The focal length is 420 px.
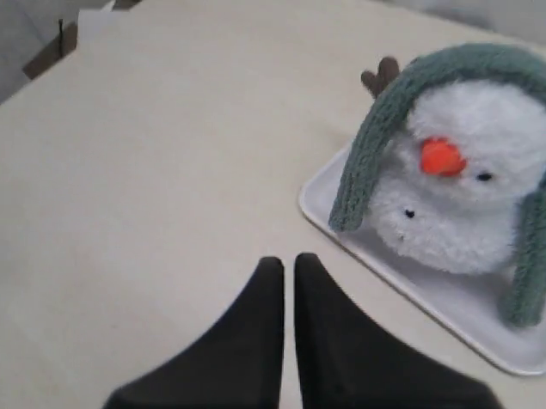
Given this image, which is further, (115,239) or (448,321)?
(115,239)

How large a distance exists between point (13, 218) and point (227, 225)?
26.9cm

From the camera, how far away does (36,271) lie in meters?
0.47

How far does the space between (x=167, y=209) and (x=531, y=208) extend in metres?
0.36

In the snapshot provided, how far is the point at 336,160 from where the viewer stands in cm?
48.6

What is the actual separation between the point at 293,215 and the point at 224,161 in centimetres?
11.8

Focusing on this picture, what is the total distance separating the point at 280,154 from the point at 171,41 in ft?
1.00

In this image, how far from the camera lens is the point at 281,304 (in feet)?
0.32

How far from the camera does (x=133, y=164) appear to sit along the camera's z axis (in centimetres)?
53.5

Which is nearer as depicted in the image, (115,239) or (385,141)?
(385,141)

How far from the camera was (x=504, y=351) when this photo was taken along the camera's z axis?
0.36 m

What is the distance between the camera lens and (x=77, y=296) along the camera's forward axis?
44.7cm

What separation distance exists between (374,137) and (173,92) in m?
0.37

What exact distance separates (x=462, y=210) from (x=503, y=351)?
13.9 centimetres

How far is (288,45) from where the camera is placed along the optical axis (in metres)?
0.61

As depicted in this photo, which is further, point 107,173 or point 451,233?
point 107,173

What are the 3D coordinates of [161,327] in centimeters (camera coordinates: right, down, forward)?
(-10.7, 11.8, 41.4)

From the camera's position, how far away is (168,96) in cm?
59.4

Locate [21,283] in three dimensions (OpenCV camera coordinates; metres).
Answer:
(-0.272, 0.085, 0.466)

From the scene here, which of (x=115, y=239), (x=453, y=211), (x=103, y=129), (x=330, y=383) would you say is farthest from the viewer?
(x=103, y=129)

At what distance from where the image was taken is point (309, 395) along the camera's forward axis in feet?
0.29

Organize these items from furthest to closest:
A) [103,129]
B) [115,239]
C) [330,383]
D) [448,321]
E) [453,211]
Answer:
[103,129] → [115,239] → [448,321] → [453,211] → [330,383]

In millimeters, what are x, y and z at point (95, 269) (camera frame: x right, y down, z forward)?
(-191, 69, 461)
